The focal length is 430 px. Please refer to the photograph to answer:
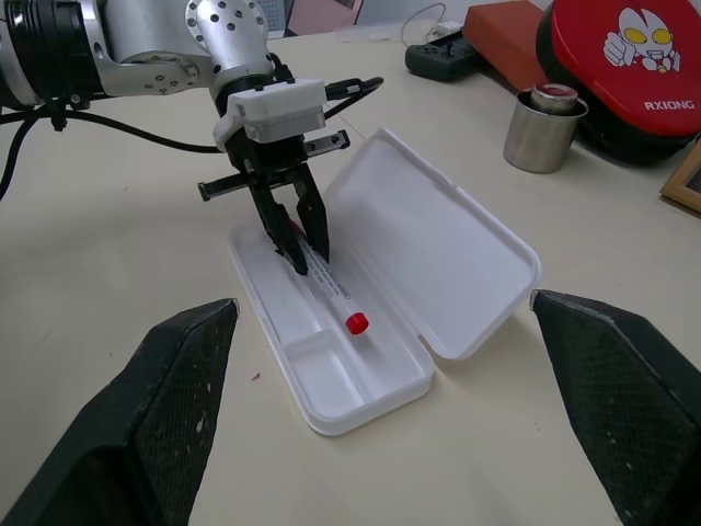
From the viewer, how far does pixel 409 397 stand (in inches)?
10.60

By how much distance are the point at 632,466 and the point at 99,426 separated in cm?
8.0

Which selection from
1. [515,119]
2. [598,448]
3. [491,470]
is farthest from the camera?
[515,119]

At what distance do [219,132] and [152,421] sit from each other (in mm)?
263

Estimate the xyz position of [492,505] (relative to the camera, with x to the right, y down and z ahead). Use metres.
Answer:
(0.078, 0.128, 0.226)

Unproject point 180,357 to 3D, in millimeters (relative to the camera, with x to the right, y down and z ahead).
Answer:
(-27, 15, 70)

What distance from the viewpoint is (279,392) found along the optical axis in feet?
0.885

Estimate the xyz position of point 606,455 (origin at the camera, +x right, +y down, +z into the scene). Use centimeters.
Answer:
(4.5, 3.3, 7.4)

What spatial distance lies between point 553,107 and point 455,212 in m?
0.253

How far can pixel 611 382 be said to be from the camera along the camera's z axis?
7.2 cm

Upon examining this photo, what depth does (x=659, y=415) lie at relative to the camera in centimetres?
6.1

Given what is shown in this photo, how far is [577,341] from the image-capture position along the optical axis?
83 mm

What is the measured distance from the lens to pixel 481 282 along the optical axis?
10.40 inches

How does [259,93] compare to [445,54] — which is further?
[445,54]

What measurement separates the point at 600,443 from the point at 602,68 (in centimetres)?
52.1

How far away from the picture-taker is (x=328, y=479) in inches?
9.23

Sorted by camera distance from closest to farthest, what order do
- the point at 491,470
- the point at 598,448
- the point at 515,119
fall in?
1. the point at 598,448
2. the point at 491,470
3. the point at 515,119

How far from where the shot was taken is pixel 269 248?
363 mm

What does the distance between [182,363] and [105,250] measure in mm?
335

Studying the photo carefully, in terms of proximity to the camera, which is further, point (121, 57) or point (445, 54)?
point (445, 54)

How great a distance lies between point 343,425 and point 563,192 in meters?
0.352

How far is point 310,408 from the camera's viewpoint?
0.854ft
